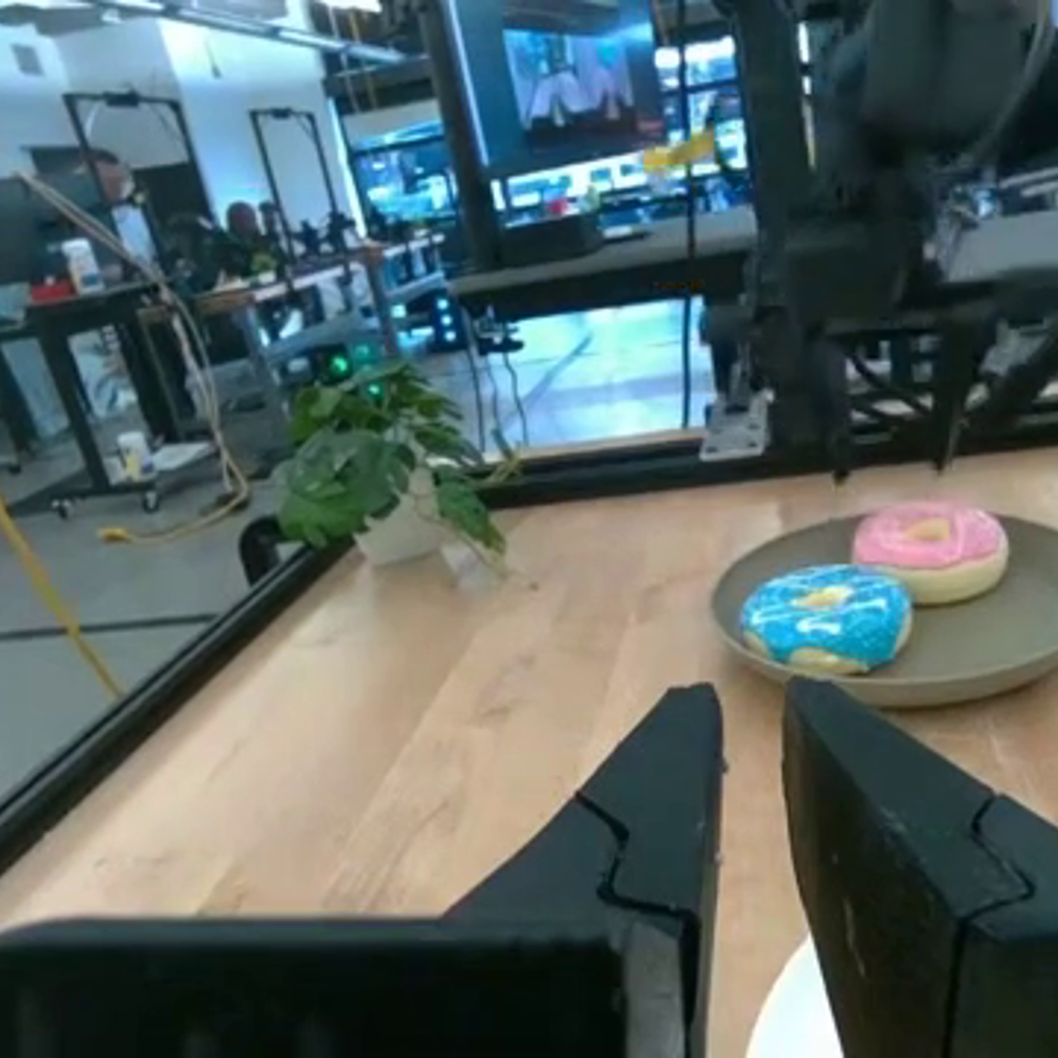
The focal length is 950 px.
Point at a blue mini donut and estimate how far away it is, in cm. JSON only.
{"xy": [830, 615], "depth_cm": 44.3}
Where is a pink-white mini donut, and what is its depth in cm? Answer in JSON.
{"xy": [933, 542], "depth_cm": 49.0}
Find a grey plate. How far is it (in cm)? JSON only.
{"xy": [991, 642], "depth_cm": 45.0}
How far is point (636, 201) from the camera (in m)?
1.301
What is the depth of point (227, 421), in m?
3.946
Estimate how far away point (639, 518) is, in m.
0.706
